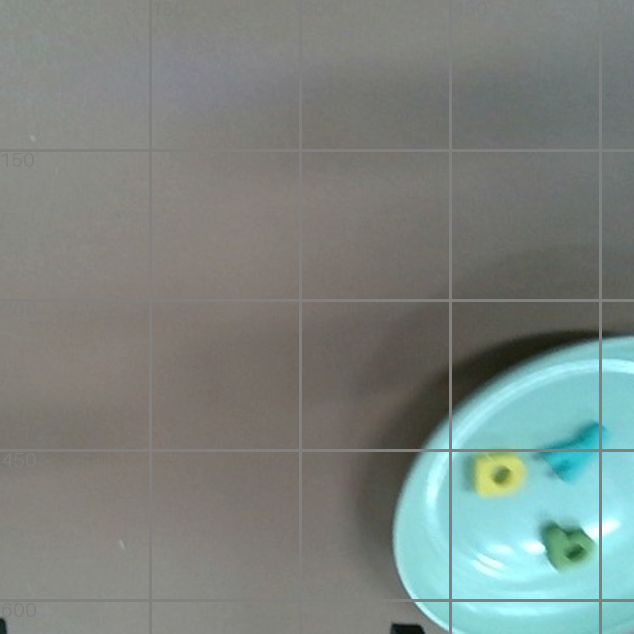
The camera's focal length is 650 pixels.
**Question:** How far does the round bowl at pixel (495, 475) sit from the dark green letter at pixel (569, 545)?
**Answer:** approx 73 mm

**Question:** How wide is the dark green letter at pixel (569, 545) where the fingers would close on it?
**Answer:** That'd be about 23 mm.

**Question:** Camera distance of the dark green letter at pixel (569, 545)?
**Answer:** Around 362 mm.

